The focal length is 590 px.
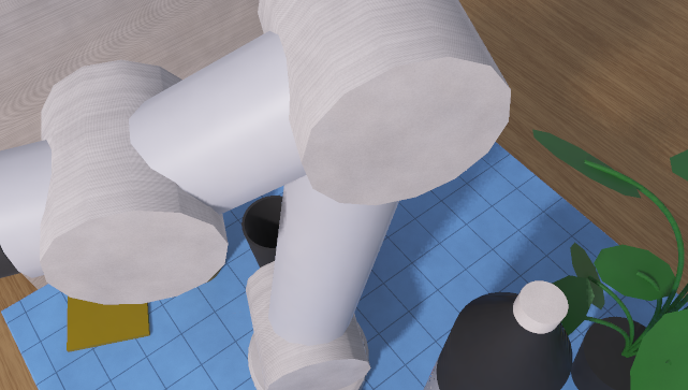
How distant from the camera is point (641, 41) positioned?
189.0 centimetres

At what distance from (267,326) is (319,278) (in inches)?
5.81

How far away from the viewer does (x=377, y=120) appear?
26.3 centimetres

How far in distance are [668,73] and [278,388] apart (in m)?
1.71

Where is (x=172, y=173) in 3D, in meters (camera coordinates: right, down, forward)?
(-0.091, -0.011, 0.306)

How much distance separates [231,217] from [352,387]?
0.28 meters

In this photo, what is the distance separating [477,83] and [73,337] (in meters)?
0.60

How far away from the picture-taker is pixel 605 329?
0.62 metres

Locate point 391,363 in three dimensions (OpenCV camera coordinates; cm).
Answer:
(5.4, 19.3, 67.1)

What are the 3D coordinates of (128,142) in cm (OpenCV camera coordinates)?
(-11.6, -2.8, 31.0)

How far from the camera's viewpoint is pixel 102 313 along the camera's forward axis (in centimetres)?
69.1

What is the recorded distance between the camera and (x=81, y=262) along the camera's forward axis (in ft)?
1.01

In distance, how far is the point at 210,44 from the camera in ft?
3.28

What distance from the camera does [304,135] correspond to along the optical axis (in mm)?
266

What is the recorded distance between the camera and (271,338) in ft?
1.76

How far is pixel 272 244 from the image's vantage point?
2.433 ft
